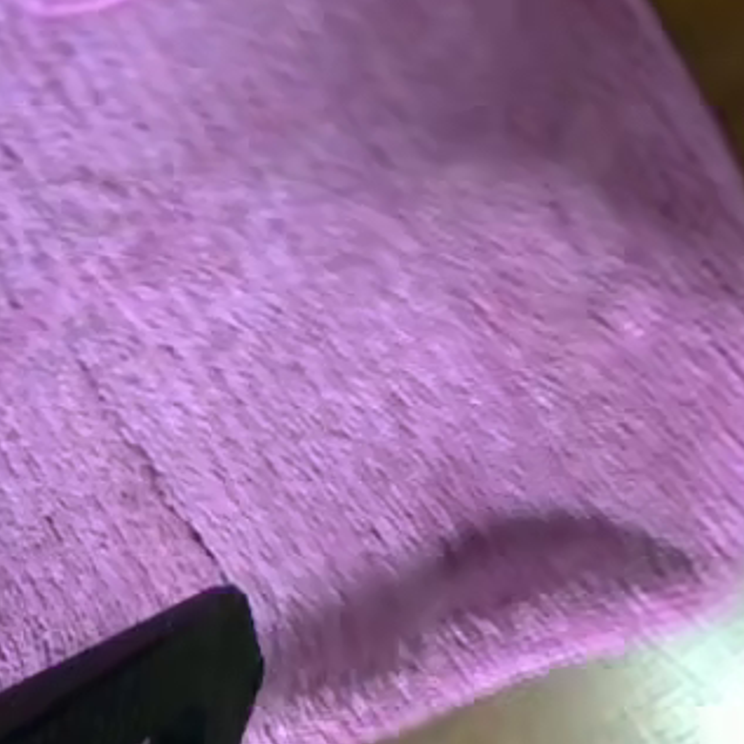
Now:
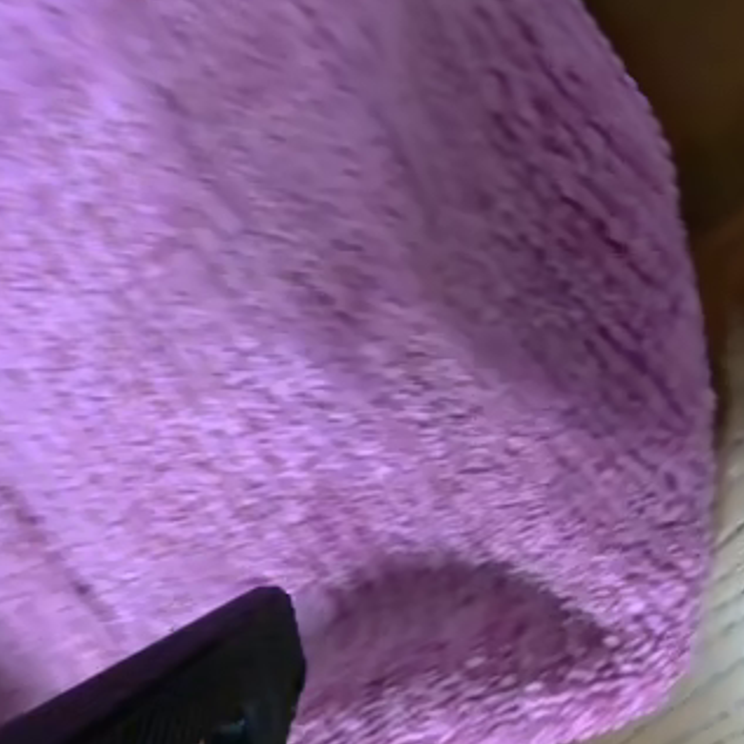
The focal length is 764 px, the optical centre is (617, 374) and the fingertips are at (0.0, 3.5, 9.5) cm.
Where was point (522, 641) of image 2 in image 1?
[626, 572]
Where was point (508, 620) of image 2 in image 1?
[610, 555]
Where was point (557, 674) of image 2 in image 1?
[657, 589]
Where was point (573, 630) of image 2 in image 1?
[667, 559]
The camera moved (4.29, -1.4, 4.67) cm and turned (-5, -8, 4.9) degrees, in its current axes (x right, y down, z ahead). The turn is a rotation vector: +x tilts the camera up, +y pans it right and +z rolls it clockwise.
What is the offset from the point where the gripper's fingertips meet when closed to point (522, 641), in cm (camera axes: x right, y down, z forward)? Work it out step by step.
Match in image 1: (626, 572)
Lens distortion: small
Without the rotation = (626, 572) rotated by (5, 8, -4.9) degrees = (746, 498)
Parallax in x = 746 - 522 = 224 px
Pixels from centre = 746 - 617 = 129 px
Depth = (focal length × move right - pixels from centre × move ahead) / parallax = (764 × 4.29 - 129 × 4.67) / 224 = (3277.56 - 602.43) / 224 = 2675.13 / 224 = 11.9 cm
Right of the camera = (x - centre x) × depth / focal length = (522 - 617) × 11.9 / 764 = -1.5 cm
Down from the camera = (y - centre y) × depth / focal length = (641 - 374) × 11.9 / 764 = 4.2 cm
Offset = (right, down, depth) - fingertips = (-1.5, 4.2, 11.9) - (0.0, 3.5, 9.5) = (-1.5, 0.7, 2.4) cm
Is that point where the fingertips would close? no
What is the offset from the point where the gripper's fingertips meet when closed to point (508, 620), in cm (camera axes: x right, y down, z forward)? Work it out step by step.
Match in image 1: (610, 555)
Lens distortion: small
Without the rotation = (610, 555) rotated by (5, 8, -4.9) degrees = (729, 483)
Parallax in x = 729 - 508 = 221 px
Pixels from centre = 729 - 617 = 112 px
Depth = (focal length × move right - pixels from centre × move ahead) / parallax = (764 × 4.29 - 112 × 4.67) / 221 = (3277.56 - 523.04) / 221 = 2754.52 / 221 = 12.5 cm
Right of the camera = (x - centre x) × depth / focal length = (508 - 617) × 12.5 / 764 = -1.8 cm
Down from the camera = (y - centre y) × depth / focal length = (620 - 374) × 12.5 / 764 = 4.0 cm
Offset = (right, down, depth) - fingertips = (-1.8, 4.0, 12.5) - (0.0, 3.5, 9.5) = (-1.8, 0.5, 3.0) cm
Is that point where the fingertips would close? no
